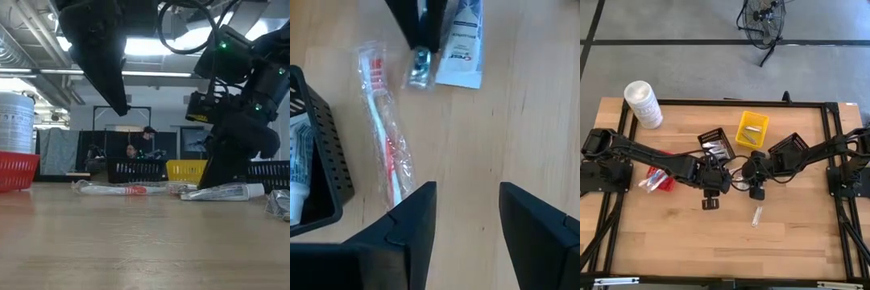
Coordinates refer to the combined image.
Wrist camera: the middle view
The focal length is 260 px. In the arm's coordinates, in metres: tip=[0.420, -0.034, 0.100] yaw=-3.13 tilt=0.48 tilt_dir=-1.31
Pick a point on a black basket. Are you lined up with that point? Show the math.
Black basket: at (328, 161)
Where the gripper would land: (472, 185)
Offset right in the picture ≈ -0.095 m
Offset up in the picture ≈ 0.017 m
Picture right, in the arm's axes = (cos(yaw), sin(yaw)) = (cos(-3.13), sin(-3.13)) = (-1.000, -0.012)
Picture up, in the arm's axes = (-sin(yaw), cos(yaw)) = (0.012, -1.000)
Move = offset right × picture right + offset up × picture up = -0.095 × (-1.000, -0.012) + 0.017 × (0.012, -1.000) = (0.095, -0.016) m
Goal = tip + move = (0.420, -0.034) + (0.095, -0.016) = (0.515, -0.050) m
Length of the move = √(0.095² + (-0.016)²) = 0.096 m
Lined up (within 0.02 m)? 0.096 ≥ 0.02, so no
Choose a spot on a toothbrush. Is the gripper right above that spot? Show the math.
Toothbrush: at (384, 132)
Where the gripper would land: (472, 185)
Offset right in the picture ≈ -0.073 m
Offset up in the picture ≈ 0.045 m
Picture right, in the arm's axes = (cos(yaw), sin(yaw)) = (cos(-3.13), sin(-3.13)) = (-1.000, -0.012)
Picture up, in the arm's axes = (-sin(yaw), cos(yaw)) = (0.012, -1.000)
Move = offset right × picture right + offset up × picture up = -0.073 × (-1.000, -0.012) + 0.045 × (0.012, -1.000) = (0.074, -0.044) m
Goal = tip + move = (0.420, -0.034) + (0.074, -0.044) = (0.494, -0.078) m
Length of the move = √(0.074² + (-0.044)²) = 0.086 m
Lined up (within 0.02 m)? 0.086 ≥ 0.02, so no
